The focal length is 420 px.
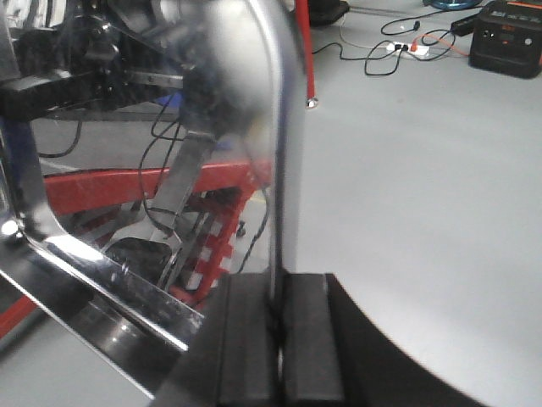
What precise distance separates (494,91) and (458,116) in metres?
0.440

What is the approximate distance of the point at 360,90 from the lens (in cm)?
218.3

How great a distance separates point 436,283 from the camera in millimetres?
1240

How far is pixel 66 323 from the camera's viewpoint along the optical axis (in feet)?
0.988

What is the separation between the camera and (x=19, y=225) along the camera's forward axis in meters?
0.362

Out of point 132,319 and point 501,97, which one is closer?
point 132,319

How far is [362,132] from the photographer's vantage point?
1863mm

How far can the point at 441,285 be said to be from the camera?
4.056 feet

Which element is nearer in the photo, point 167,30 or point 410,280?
point 167,30

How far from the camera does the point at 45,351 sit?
1.757 metres

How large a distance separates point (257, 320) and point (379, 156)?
1.658 metres

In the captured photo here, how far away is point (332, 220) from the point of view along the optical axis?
1604 mm

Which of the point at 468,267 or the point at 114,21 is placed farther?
the point at 468,267

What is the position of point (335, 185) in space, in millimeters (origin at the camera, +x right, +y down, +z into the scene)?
(261, -18, 1686)

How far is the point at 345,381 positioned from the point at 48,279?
1.037 ft

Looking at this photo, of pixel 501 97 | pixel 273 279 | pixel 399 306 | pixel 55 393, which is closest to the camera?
pixel 273 279

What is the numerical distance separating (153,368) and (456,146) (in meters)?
1.696

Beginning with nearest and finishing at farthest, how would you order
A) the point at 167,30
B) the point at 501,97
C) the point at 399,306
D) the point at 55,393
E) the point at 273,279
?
1. the point at 273,279
2. the point at 167,30
3. the point at 399,306
4. the point at 55,393
5. the point at 501,97

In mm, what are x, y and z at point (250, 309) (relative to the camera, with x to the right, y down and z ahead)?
(-5, 29, 102)

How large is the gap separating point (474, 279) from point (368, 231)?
35.6 centimetres

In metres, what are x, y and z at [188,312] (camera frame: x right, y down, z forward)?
(-0.062, 0.093, 0.319)

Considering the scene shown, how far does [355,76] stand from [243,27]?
7.458ft

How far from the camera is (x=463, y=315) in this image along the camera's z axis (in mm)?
1200
